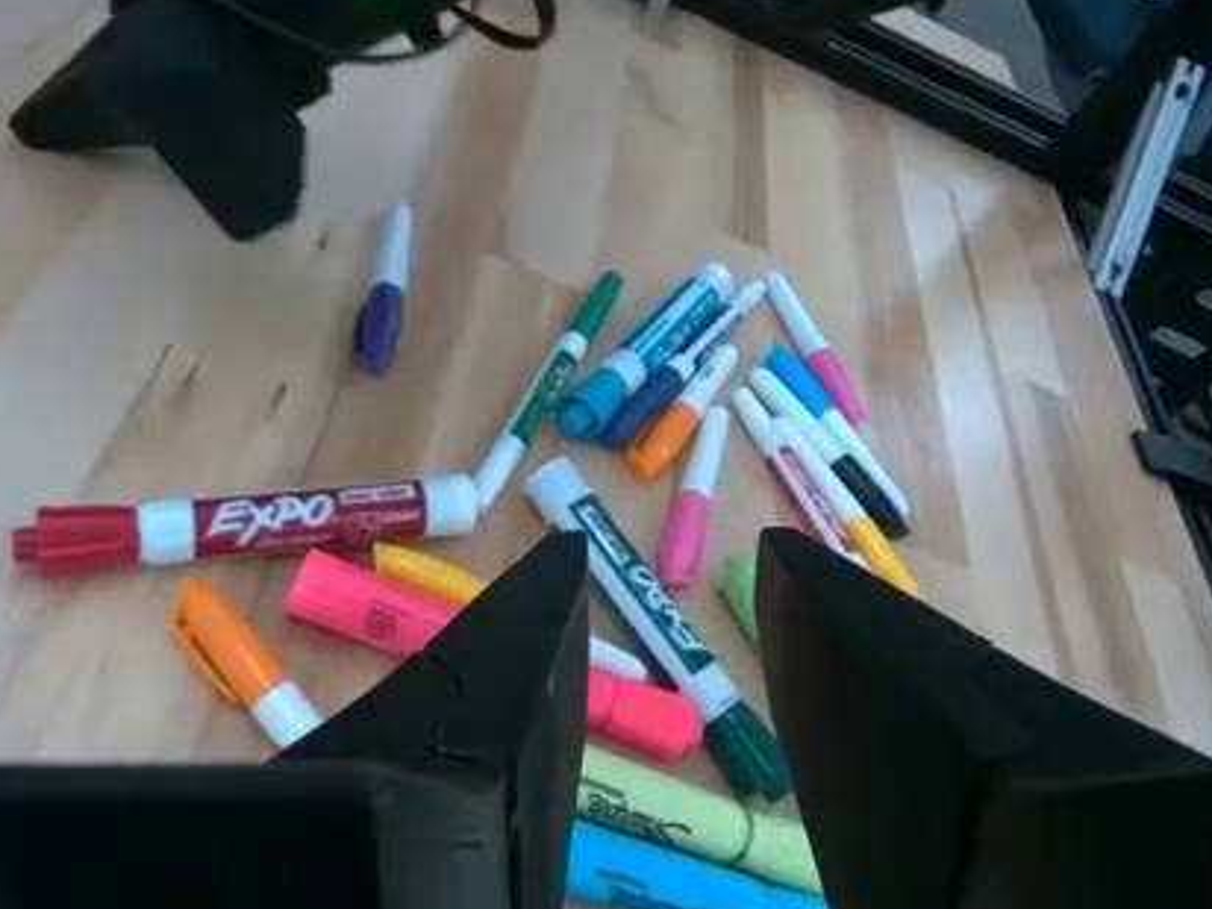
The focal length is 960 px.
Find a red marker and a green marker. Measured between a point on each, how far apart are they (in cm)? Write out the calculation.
Red marker: at (80, 539), depth: about 23.7 cm
Green marker: at (742, 742), depth: about 28.0 cm
Difference across the image: about 18.4 cm
Depth difference = 28.0 - 23.7 = 4.3 cm
Straight-line distance = sqrt(difference across the image^2 + depth difference^2) = sqrt(18.4^2 + 4.3^2) = 18.9 cm
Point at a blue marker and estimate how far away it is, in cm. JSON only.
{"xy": [669, 328], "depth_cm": 37.6}
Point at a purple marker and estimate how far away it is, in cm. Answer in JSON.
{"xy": [383, 316], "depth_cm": 32.9}
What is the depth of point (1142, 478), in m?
0.478
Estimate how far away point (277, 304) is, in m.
0.328
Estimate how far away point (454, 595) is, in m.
0.273
